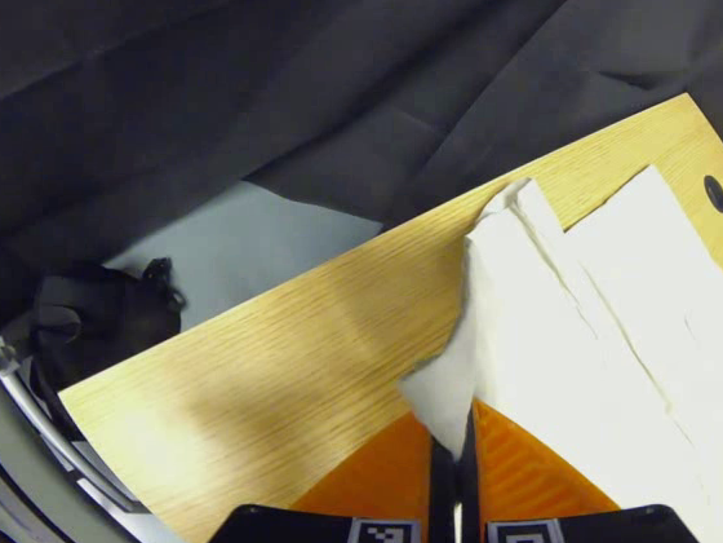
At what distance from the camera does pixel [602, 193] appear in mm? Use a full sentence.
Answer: In this image, the depth of pixel [602, 193] is roughly 321 millimeters.
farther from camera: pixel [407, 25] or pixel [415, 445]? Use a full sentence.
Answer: Of pixel [407, 25] and pixel [415, 445], the more remote from the camera is pixel [407, 25].
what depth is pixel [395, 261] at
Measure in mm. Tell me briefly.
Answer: Along the camera's viewing axis, pixel [395, 261] is 252 millimeters out.
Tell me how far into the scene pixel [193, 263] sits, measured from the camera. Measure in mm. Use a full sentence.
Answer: The distance from the camera to pixel [193, 263] comes out to 926 millimeters.
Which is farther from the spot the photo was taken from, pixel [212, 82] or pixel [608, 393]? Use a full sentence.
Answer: Between pixel [212, 82] and pixel [608, 393], the more distant from the lens is pixel [212, 82].
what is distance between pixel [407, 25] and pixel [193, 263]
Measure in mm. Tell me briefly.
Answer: The distance separating pixel [407, 25] and pixel [193, 263] is roughly 739 millimeters.
